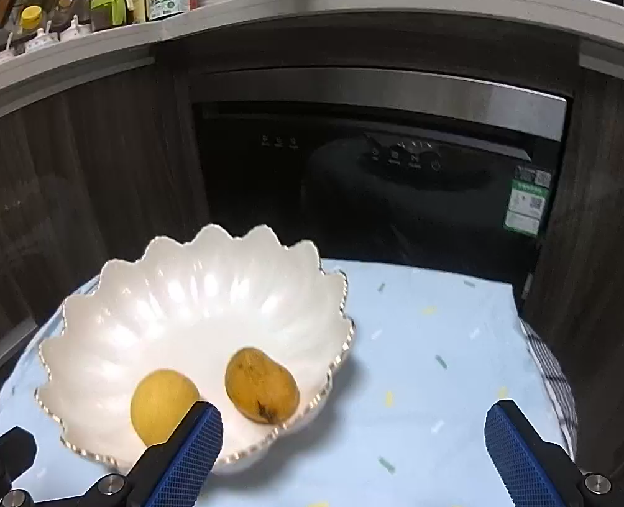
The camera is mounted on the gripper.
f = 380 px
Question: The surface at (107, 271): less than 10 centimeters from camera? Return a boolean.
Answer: False

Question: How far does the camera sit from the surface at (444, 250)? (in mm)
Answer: The depth is 498 millimeters.

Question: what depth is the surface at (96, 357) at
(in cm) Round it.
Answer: Somewhere near 32 centimeters.

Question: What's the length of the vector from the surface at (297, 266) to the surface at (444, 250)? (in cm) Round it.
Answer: They're about 23 centimeters apart.

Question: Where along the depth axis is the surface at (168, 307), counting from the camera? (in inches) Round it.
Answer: Depth: 15 inches.

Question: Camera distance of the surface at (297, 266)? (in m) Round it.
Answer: It's about 0.37 meters away.

